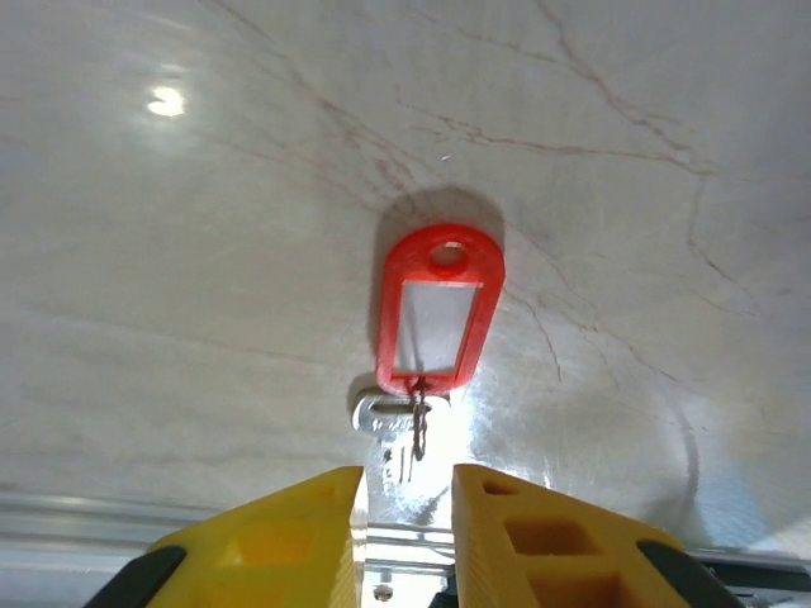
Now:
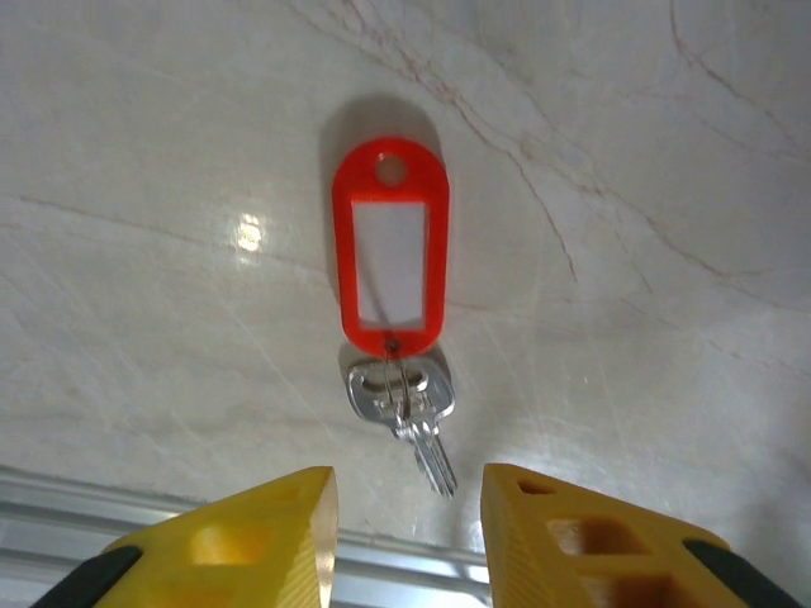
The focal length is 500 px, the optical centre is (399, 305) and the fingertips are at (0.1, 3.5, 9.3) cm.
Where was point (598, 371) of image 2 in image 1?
[562, 430]
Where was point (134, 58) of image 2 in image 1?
[172, 215]
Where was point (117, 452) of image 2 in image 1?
[117, 474]
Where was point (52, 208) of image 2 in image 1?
[64, 318]
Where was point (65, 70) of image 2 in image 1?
[90, 217]
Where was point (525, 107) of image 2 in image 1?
[549, 273]
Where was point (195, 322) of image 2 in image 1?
[209, 395]
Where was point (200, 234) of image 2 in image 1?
[223, 338]
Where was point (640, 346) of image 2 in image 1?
[600, 417]
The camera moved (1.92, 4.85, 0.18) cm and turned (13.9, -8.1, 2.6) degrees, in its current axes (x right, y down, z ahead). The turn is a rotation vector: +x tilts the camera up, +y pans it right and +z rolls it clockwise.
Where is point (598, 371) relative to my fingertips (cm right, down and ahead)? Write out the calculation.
Same point in image 1: (562, 430)
Lens distortion: small
Corrected for the turn = (562, 430) rotated by (-13.9, 8.1, -2.6) degrees = (676, 573)
Shift in y = 573 − 371 = 202 px
Pixels from centre = 573 − 305 = 268 px
Depth = (focal length × move down − pixels from centre × move ahead) / shift = (500 × 4.85 − 268 × 0.18) / 202 = (2425 − 48.24) / 202 = 2376.76 / 202 = 11.8 cm
Right of the camera = (x − centre x) × depth / focal length = (598 − 399) × 11.8 / 500 = 4.7 cm
Down from the camera = (y − centre y) × depth / focal length = (371 − 305) × 11.8 / 500 = 1.6 cm
Offset = (right, down, depth) − fingertips = (4.7, 1.6, 11.8) − (0.1, 3.5, 9.3) = (4.6, -1.9, 2.5) cm
Is that point where the fingertips would close? no
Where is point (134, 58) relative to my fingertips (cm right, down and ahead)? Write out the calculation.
Same point in image 1: (172, 215)
Lens distortion: small
Corrected for the turn = (172, 215) rotated by (-13.9, 8.1, -2.6) degrees = (254, 347)
Shift in y = 347 − 58 = 289 px
Pixels from centre = 347 − 305 = 42 px
Depth = (focal length × move down − pixels from centre × move ahead) / shift = (500 × 4.85 − 42 × 0.18) / 289 = (2425 − 7.56) / 289 = 2417.44 / 289 = 8.4 cm
Right of the camera = (x − centre x) × depth / focal length = (134 − 399) × 8.4 / 500 = -4.5 cm
Down from the camera = (y − centre y) × depth / focal length = (58 − 305) × 8.4 / 500 = -4.1 cm
Offset = (right, down, depth) − fingertips = (-4.5, -4.1, 8.4) − (0.1, 3.5, 9.3) = (-4.6, -7.6, -0.9) cm
Is that point where the fingertips would close? no
